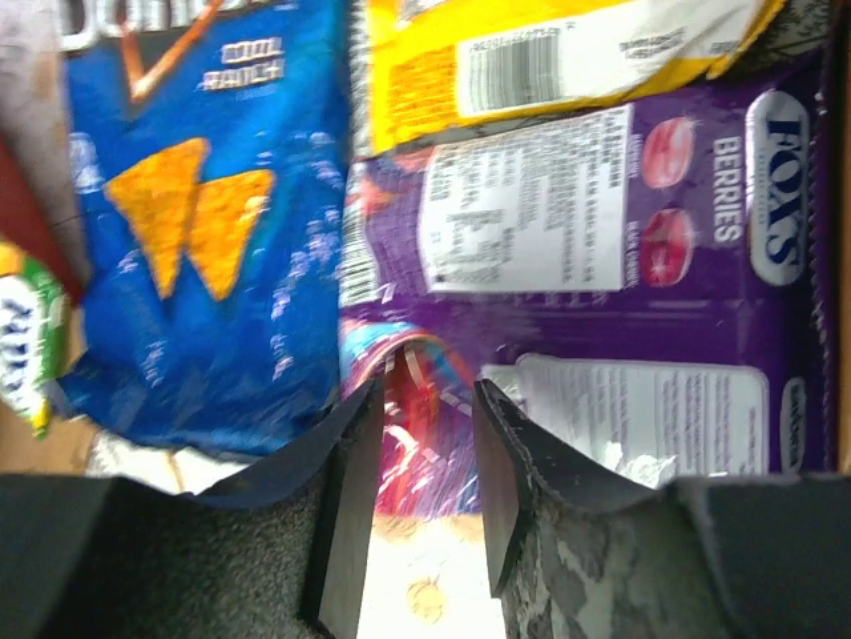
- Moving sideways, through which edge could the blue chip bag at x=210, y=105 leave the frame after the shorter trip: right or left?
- Left.
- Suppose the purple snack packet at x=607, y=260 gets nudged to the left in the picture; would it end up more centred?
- Yes.
